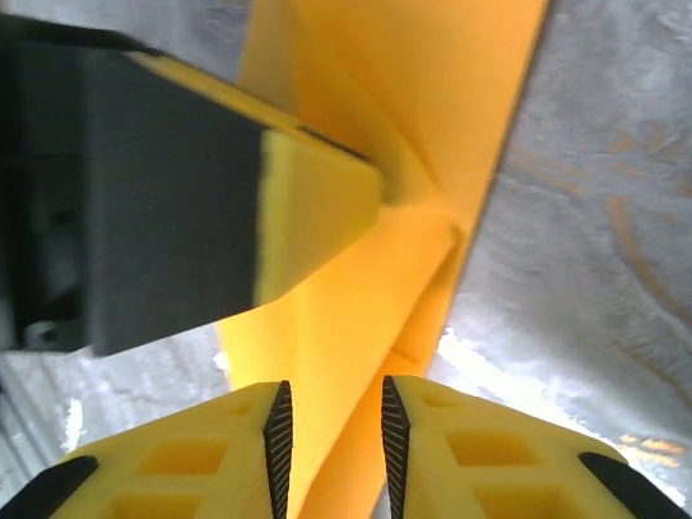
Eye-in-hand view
<question>How far are the fingers' ends from the curled orange sheet at (399, 54)?
A) 85 mm B) 252 mm C) 147 mm</question>
<answer>A)</answer>
